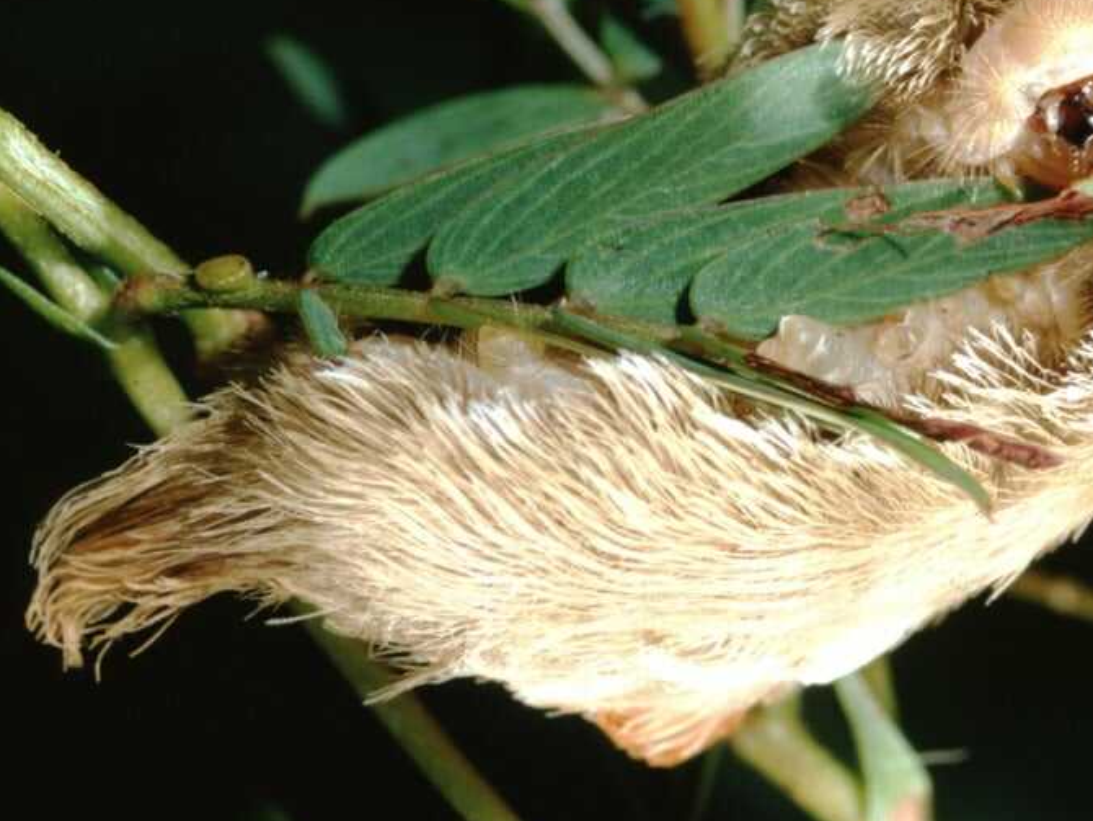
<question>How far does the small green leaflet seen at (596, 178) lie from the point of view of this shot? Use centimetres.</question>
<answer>6.3 cm from the camera.</answer>
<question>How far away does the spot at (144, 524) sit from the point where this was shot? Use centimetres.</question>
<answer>About 6.7 cm from the camera.</answer>
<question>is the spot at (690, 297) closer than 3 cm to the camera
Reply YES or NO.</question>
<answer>NO</answer>
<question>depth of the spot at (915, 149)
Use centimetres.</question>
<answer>It's roughly 6.7 cm from the lens.</answer>
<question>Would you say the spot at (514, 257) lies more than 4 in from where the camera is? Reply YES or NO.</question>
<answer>NO</answer>
